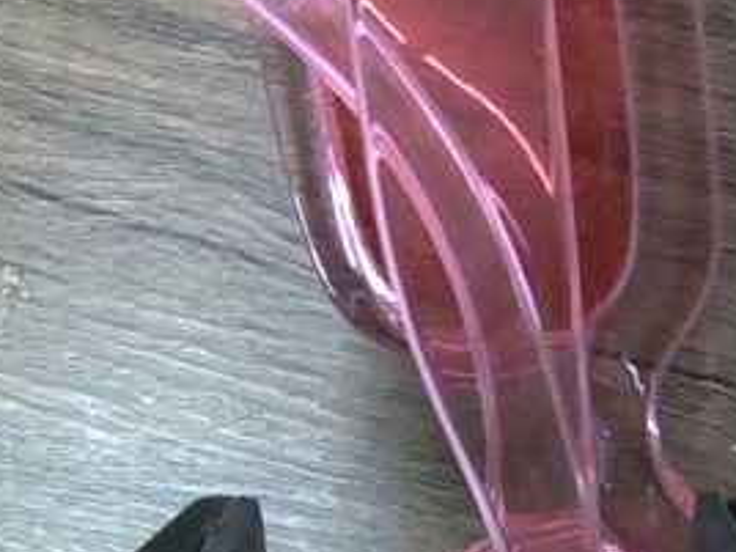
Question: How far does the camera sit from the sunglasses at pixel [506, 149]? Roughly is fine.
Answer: The depth is 11 cm.

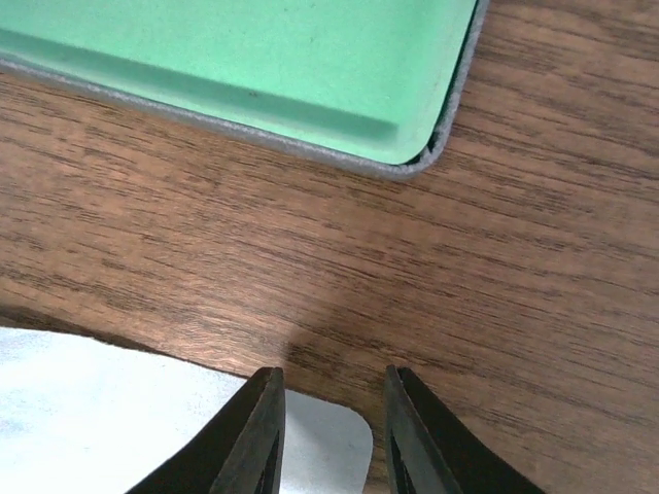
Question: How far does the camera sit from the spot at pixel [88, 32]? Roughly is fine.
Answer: The depth is 10 cm.

